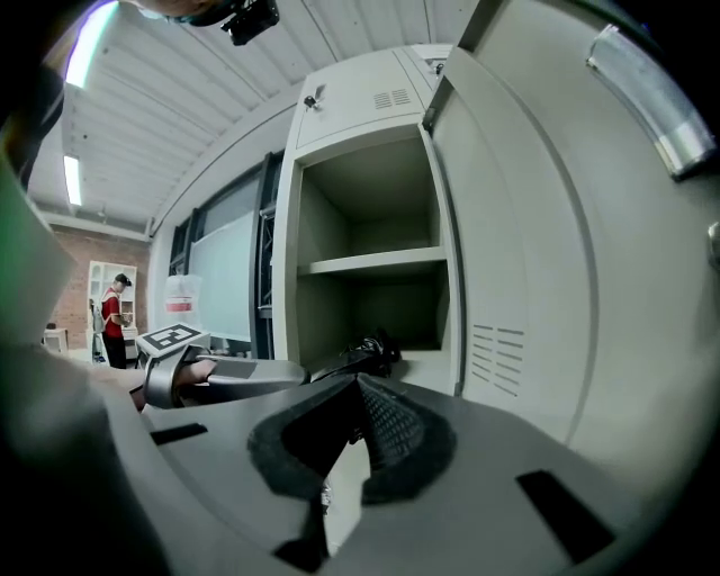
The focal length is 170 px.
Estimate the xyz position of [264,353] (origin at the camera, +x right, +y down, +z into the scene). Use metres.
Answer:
(-0.765, 0.527, 1.204)

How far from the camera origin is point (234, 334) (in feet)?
4.351

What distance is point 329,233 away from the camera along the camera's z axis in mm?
444

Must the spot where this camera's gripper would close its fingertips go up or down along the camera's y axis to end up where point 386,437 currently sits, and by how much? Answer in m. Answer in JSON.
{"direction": "down", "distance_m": 0.024}

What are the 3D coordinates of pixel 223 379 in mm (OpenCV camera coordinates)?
(-106, 71, 101)

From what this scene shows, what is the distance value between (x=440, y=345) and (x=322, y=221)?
0.437 metres

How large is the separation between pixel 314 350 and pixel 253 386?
25.0cm

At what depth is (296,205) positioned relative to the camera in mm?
283

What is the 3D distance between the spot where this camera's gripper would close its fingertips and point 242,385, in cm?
8.4

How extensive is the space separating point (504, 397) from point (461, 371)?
7.1cm

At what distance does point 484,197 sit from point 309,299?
1.085ft

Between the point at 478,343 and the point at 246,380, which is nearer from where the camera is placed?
the point at 246,380

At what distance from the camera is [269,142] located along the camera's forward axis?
1.250m

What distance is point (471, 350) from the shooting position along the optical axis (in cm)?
16.7

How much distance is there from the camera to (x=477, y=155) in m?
0.125

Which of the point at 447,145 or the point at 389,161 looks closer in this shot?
the point at 447,145

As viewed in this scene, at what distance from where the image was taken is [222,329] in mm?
1405

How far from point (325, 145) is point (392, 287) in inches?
17.89

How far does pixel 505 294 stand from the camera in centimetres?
11.9

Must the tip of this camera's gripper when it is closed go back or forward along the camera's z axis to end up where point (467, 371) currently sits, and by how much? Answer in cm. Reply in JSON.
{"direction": "forward", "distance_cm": 6.3}

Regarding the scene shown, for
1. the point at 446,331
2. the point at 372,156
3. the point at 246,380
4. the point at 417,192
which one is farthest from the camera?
the point at 417,192

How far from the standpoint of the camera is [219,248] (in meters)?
1.537

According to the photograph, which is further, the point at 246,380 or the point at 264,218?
the point at 264,218

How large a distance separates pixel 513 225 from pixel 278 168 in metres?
1.938

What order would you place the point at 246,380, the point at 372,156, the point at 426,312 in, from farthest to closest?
1. the point at 426,312
2. the point at 372,156
3. the point at 246,380

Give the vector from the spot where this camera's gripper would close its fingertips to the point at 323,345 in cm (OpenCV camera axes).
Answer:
(-8.2, 8.5, 28.0)

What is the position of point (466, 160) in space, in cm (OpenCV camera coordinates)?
(11.8, -14.3, 14.5)
